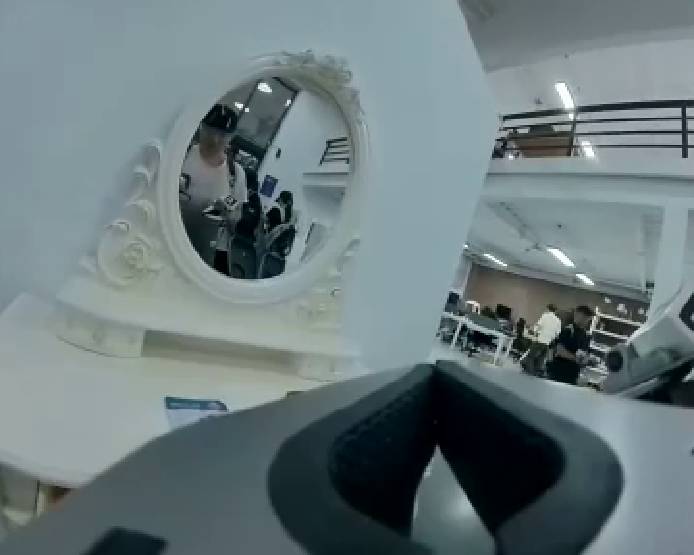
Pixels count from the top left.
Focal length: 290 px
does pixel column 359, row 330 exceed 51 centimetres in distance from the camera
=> yep
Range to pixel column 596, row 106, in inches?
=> Somewhere near 86.2 inches.
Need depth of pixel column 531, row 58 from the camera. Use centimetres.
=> Around 280.3 centimetres.
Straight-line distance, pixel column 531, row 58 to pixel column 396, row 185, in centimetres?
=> Just about 405.1 centimetres.
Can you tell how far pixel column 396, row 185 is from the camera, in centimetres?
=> Maybe 95.3 centimetres.
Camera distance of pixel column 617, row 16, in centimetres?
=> Approximately 166.7 centimetres.
